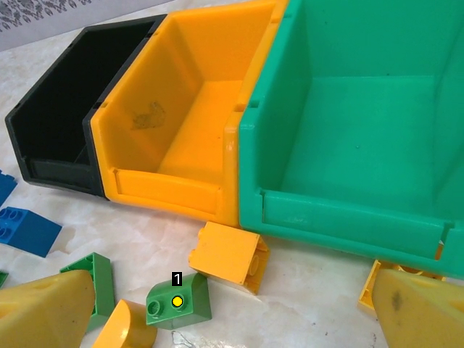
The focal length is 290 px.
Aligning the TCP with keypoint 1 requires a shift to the left.
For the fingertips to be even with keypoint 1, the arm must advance 2 inches.
